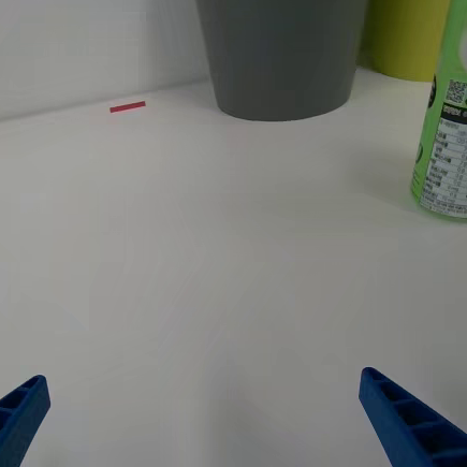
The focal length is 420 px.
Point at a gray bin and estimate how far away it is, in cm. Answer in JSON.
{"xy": [278, 19], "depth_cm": 38.0}
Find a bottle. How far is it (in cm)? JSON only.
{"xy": [440, 170], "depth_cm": 27.0}
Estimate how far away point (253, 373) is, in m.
0.20
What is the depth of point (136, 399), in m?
0.20
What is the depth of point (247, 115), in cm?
46.0
